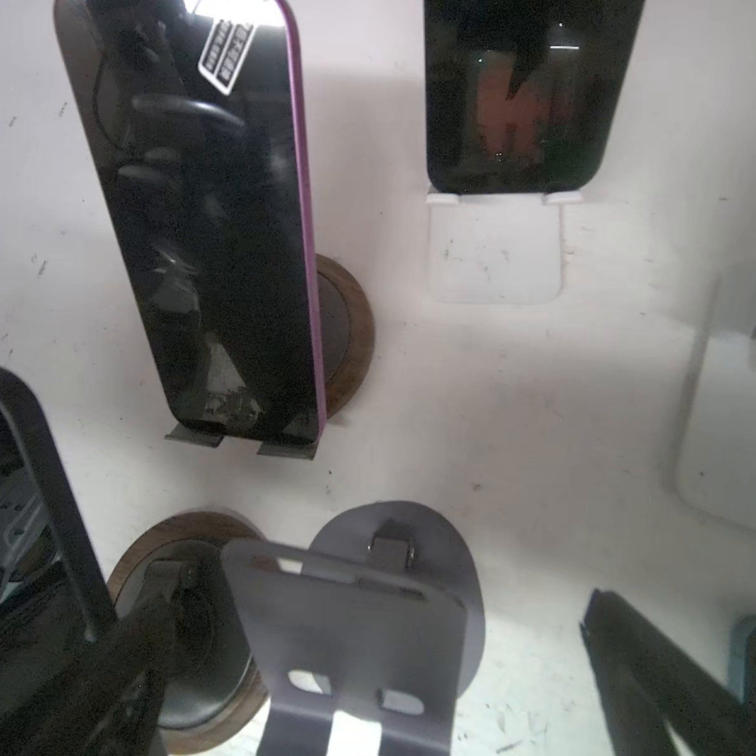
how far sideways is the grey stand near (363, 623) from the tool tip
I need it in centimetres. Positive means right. -0.5
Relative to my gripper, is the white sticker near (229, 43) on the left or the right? left
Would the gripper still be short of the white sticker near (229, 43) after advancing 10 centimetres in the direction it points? no
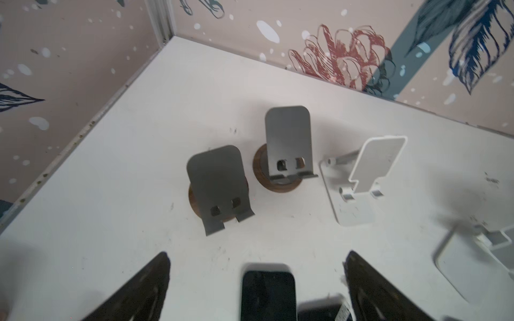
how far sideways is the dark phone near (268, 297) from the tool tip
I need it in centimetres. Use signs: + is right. 1.7
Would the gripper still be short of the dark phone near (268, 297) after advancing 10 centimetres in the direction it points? no
